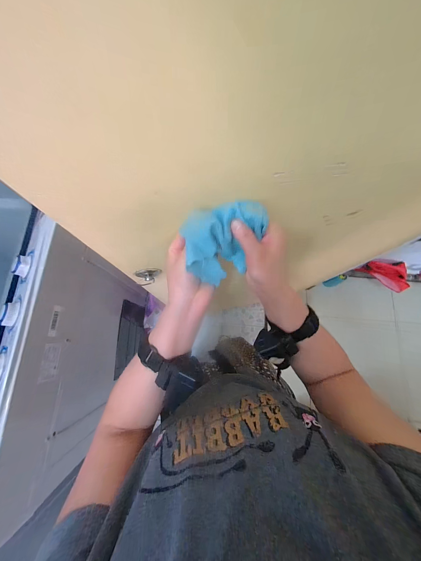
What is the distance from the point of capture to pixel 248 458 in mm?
204

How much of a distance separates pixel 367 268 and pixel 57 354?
1450 millimetres

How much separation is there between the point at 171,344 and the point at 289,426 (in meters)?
0.158

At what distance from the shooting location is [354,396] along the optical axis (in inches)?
11.91

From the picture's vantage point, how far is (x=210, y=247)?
25.1 centimetres

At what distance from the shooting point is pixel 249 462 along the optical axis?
0.659 ft

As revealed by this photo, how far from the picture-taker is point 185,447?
22.6 centimetres

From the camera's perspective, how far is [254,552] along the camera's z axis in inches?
6.01

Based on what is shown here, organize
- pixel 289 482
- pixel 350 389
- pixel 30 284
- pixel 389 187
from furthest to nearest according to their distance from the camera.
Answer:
pixel 389 187
pixel 30 284
pixel 350 389
pixel 289 482

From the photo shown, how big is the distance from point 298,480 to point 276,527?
0.036 meters

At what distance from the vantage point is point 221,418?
0.253 meters

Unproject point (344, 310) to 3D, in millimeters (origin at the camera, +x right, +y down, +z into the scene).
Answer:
(1062, 239, 1692)

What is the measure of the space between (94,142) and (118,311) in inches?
24.42

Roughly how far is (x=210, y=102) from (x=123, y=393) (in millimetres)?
894

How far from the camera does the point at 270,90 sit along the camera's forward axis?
2.525 ft

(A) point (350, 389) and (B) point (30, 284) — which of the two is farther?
(B) point (30, 284)

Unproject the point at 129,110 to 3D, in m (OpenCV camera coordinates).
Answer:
(-0.195, -0.409, 0.514)

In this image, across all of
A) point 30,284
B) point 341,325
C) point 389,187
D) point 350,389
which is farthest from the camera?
point 341,325

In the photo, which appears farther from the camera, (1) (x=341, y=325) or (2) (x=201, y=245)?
(1) (x=341, y=325)

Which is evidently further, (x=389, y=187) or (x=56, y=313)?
(x=389, y=187)

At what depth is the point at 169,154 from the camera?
2.202 feet

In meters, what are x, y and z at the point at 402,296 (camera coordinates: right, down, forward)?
(1.353, 0.114, 1.507)

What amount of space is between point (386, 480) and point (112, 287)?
847 mm
